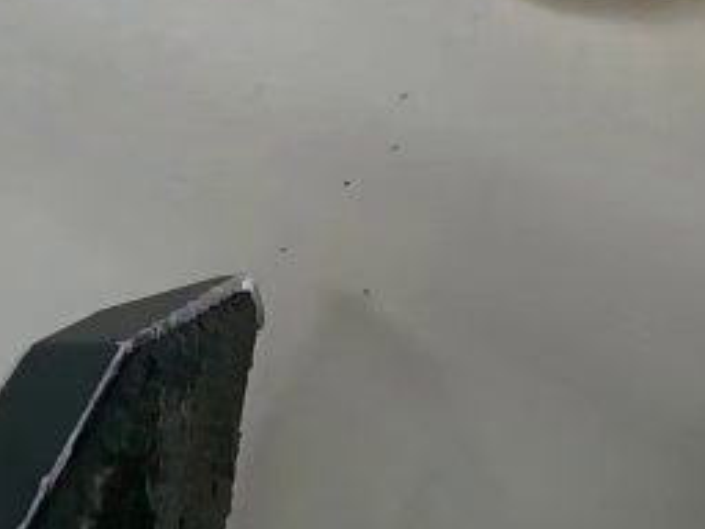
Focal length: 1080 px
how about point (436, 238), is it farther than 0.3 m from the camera No.
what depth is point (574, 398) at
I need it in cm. The distance between the lens and point (574, 398) is 11.8 cm.
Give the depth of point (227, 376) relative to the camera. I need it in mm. From the viewpoint of this photo, point (227, 376) is 96 mm away.
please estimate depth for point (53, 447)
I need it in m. The range from the camera to point (53, 447) is 0.067 m.
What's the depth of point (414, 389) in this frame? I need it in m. Seen from the camera, point (414, 389) lies at a depth of 0.122 m.
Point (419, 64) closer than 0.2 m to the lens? Yes.
